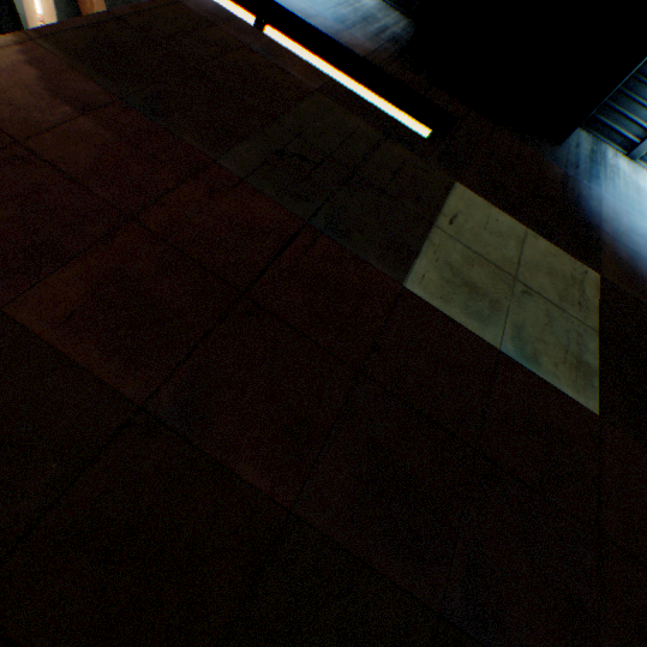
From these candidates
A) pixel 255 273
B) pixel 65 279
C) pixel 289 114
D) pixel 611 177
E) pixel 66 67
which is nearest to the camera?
pixel 65 279

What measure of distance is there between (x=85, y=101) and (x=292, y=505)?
538 cm

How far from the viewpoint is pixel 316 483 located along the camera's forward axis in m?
3.47

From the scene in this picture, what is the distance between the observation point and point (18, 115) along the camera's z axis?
4241 mm

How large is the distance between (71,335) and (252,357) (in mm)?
1606

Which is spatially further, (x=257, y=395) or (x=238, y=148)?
(x=238, y=148)

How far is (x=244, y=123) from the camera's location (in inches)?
220

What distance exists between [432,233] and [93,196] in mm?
4537

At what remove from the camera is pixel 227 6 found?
3899 mm

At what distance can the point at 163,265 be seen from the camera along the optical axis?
13.0ft

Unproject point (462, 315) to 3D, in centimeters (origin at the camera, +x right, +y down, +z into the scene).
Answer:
(185, -12, 517)

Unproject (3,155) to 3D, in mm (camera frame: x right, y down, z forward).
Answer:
(-3434, -1799, 3926)

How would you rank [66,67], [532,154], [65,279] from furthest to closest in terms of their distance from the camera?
[532,154] > [66,67] > [65,279]

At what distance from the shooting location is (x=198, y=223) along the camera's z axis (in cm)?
439

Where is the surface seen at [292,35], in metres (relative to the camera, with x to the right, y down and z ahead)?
(-0.33, -3.06, 3.91)

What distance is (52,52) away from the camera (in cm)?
492

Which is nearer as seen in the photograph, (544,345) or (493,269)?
(544,345)

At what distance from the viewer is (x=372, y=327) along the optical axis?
179 inches

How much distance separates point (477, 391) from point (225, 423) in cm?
292

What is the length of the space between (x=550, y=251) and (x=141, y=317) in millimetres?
6568

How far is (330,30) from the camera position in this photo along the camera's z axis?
8203 mm

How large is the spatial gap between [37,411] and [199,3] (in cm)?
780

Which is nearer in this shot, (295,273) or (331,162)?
(295,273)
